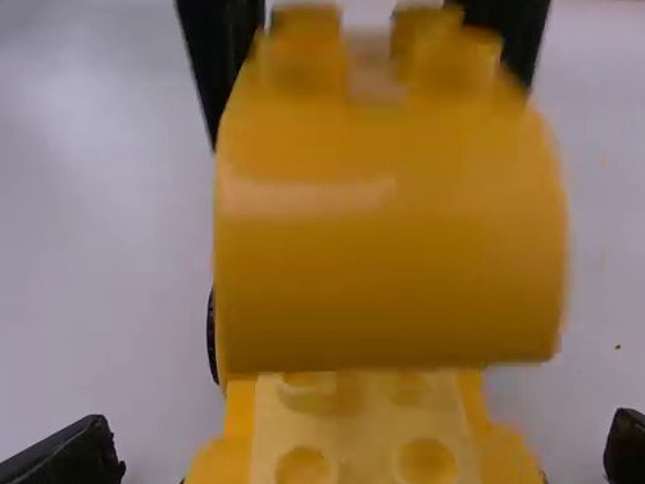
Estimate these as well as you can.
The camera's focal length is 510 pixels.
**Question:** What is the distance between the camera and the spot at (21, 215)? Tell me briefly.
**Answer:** Estimated at 18.2 cm.

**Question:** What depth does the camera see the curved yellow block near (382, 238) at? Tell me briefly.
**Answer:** About 4.7 cm.

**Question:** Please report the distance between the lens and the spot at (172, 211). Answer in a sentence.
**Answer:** It's roughly 18.0 cm from the lens.

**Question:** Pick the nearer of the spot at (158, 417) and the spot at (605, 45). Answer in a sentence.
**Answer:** The spot at (158, 417) is nearer.

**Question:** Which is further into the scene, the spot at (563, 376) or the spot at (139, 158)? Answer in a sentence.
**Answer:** The more distant is the spot at (139, 158).

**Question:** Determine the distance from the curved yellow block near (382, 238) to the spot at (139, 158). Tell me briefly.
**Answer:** 18.2 cm

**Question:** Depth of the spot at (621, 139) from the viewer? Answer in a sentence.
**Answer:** I'd estimate 20.6 cm.

